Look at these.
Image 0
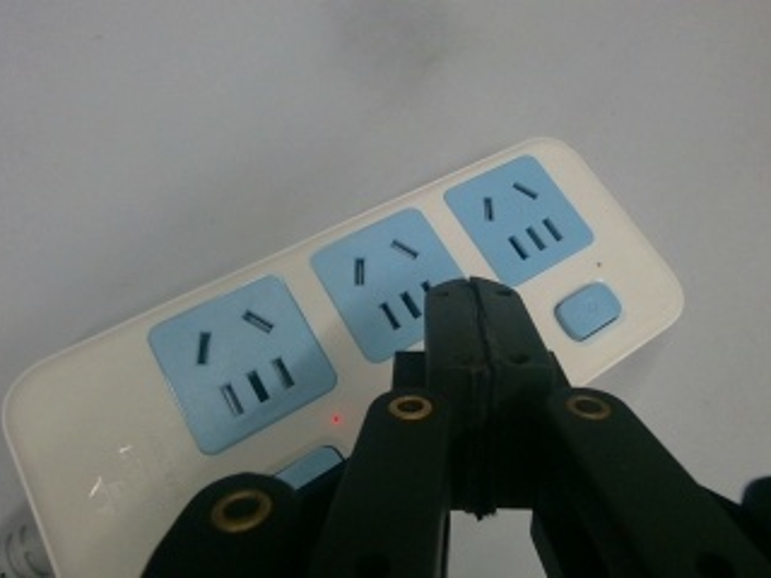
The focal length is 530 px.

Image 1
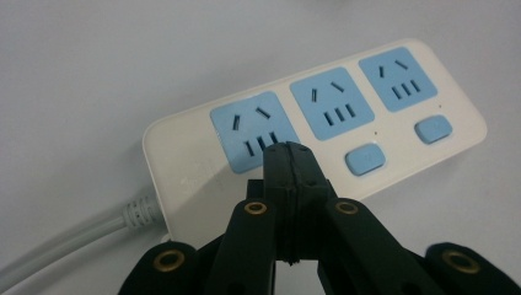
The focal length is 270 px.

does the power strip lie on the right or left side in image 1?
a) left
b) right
b) right
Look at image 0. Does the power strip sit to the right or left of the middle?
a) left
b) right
a) left
